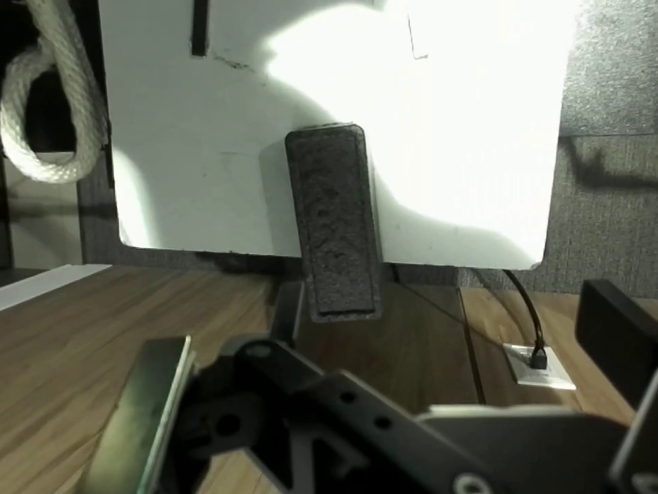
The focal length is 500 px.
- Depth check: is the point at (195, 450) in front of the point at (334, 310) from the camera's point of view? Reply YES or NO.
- YES
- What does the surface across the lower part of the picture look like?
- It looks like brown wood with a visible grain.
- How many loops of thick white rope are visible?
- There is one loop of thick white rope.
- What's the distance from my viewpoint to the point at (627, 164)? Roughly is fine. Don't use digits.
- one hundred thirteen centimetres
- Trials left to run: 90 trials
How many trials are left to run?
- There are 90 trials left to run.
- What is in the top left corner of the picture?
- It is a thick white rope bent into a loop.
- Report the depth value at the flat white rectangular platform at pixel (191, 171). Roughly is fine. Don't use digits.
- thirty-five centimetres
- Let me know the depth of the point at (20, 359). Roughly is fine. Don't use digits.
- seventy-eight centimetres
